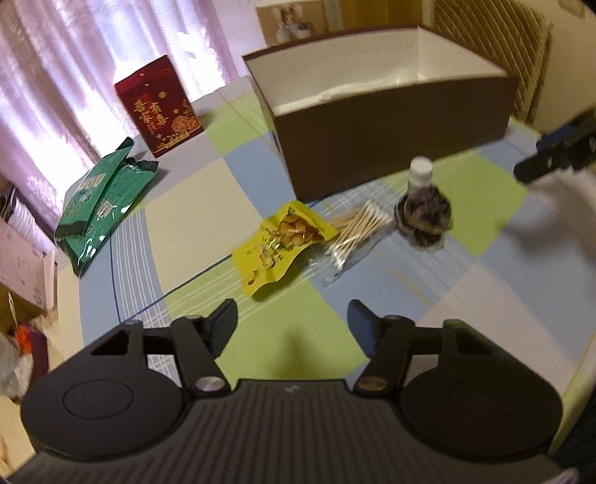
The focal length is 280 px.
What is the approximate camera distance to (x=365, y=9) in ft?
2.016

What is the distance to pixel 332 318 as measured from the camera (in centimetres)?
24.2

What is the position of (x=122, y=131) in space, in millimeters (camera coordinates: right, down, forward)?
(-875, -543, 1166)

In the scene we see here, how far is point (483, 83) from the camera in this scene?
9.20 inches

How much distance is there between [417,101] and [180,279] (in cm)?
32.8

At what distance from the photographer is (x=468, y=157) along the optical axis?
316 millimetres

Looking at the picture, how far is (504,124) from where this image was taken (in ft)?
0.968

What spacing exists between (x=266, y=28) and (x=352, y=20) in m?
0.391

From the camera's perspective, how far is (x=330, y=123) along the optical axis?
0.248 m

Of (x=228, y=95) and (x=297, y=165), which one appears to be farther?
(x=228, y=95)

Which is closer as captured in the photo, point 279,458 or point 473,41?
point 279,458

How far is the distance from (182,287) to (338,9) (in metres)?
0.598

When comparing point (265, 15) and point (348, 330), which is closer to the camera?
point (348, 330)

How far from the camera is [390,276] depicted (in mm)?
253

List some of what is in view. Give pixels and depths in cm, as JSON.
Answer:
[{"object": "yellow snack pouch", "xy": [285, 242], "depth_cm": 27.7}]

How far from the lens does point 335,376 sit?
210mm

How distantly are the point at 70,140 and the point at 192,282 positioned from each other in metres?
1.323

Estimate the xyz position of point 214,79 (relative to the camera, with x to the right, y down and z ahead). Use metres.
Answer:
(-0.431, -0.866, 1.311)
